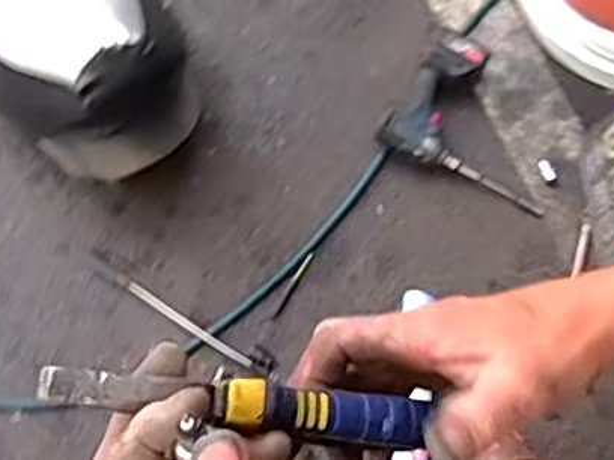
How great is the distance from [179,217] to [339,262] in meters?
0.283

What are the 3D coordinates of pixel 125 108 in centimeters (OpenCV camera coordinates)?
(-26.2, -17.5, 123.9)

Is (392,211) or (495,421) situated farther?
(392,211)

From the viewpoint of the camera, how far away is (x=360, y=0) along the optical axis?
1.615 metres

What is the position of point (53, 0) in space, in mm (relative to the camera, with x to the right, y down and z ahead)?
(-389, -353, 1321)

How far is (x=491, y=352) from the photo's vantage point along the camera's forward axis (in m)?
0.350

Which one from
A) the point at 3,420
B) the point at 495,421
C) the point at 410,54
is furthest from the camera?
the point at 410,54

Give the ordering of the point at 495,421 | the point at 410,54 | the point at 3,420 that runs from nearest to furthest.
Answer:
the point at 495,421
the point at 3,420
the point at 410,54

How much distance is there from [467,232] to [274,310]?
1.162 ft

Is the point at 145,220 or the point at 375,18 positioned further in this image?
the point at 375,18

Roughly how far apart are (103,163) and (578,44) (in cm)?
93.2

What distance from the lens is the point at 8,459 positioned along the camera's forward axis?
4.374ft

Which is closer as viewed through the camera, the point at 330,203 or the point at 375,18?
the point at 330,203

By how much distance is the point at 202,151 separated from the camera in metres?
1.482

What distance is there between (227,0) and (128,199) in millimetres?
460

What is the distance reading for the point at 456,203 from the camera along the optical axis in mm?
1454

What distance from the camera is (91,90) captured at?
1.206 m

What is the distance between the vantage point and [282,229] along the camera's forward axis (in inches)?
56.51

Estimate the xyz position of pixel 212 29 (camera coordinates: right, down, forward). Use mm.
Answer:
(-183, -391, 1659)

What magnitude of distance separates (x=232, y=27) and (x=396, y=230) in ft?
1.783

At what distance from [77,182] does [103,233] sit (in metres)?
0.099

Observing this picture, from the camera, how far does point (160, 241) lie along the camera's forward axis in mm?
1439

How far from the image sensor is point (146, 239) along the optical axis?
1437mm
